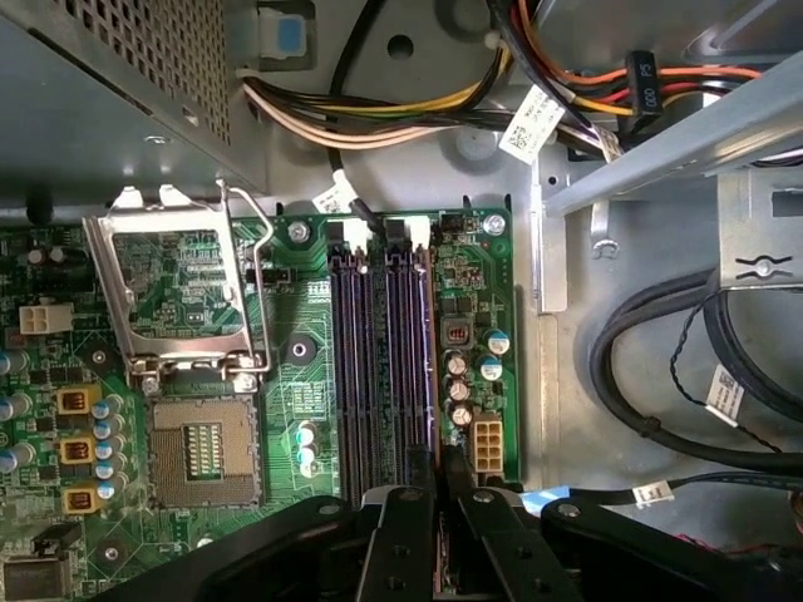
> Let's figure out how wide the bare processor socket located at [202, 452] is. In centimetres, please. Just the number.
3.9
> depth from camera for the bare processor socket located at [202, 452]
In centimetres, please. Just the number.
18.4
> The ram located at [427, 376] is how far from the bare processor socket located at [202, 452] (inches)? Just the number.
3.5
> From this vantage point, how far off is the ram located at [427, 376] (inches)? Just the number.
6.8
